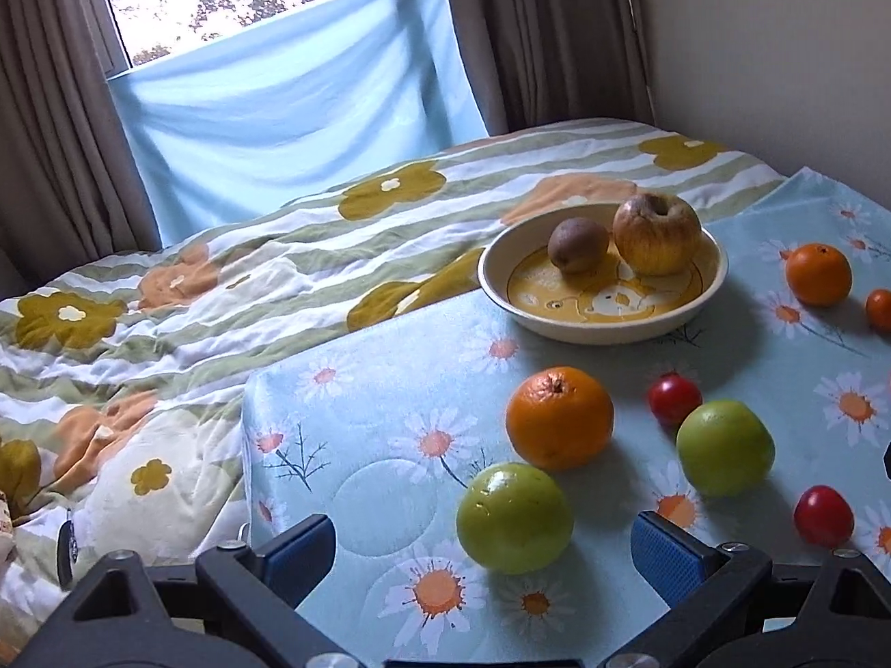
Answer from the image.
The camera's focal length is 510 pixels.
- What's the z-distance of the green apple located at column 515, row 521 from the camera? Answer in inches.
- About 9.0 in.
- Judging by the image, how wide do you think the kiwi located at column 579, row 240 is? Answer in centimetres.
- About 4.7 cm.
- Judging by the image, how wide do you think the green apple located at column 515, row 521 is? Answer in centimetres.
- About 5.6 cm.
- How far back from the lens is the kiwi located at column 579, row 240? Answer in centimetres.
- About 40.4 cm.
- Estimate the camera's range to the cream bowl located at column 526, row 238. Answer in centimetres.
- About 45.4 cm.
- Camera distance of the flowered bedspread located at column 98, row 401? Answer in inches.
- About 32.0 in.
